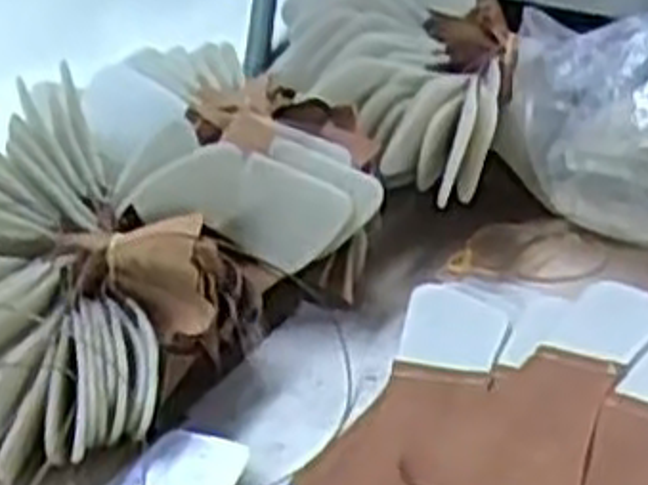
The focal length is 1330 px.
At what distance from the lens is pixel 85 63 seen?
1.004 m

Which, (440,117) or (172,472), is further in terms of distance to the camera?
(440,117)

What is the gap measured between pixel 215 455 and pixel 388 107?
199 millimetres

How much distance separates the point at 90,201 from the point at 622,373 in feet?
0.810

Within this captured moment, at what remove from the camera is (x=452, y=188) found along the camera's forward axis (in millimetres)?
653

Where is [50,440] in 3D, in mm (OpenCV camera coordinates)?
(-115, 84, 573)

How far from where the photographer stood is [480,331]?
627 mm

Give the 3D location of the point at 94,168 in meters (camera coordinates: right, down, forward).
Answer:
(-0.104, -0.033, 0.617)

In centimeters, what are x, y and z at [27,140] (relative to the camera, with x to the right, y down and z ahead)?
(-13.4, -4.6, 61.9)

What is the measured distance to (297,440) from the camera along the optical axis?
0.580m

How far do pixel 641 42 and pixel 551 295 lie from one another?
0.134 metres

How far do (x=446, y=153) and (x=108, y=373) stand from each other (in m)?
0.210

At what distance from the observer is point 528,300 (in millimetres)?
634

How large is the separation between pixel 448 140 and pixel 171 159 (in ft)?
0.449

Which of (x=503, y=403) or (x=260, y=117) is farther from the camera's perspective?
(x=260, y=117)

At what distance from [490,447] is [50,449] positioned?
7.32 inches

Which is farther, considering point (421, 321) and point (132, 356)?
point (421, 321)

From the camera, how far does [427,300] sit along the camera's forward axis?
0.636m

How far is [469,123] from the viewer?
25.25 inches

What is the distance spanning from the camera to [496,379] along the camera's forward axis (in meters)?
0.580

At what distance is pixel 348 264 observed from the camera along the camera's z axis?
63.7 cm
